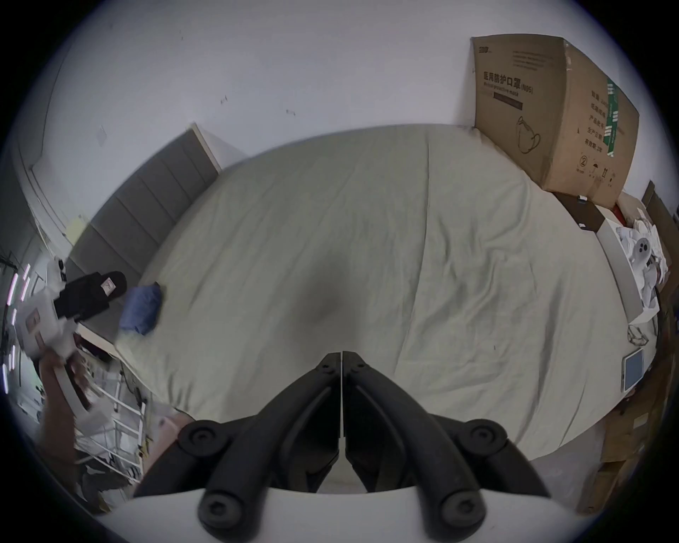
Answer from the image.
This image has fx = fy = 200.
How far into the scene is pixel (400, 242), counting from the camera? Round it. Write numbers in words.
thirty-six centimetres
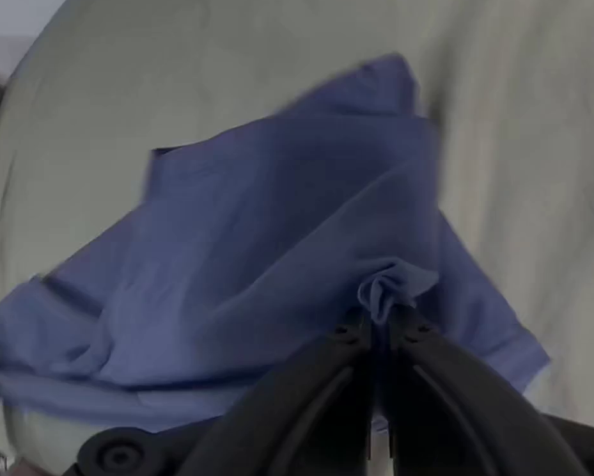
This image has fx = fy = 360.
How far into the scene is pixel (195, 376), counting from the camera? Round it. Write numbers in words.
nineteen centimetres
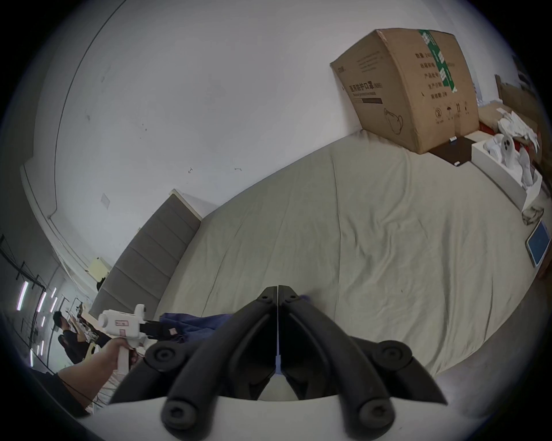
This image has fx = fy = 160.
How far into the scene is pixel (224, 305), counting from the camera? Round it. Write numbers in words.
forty-six centimetres
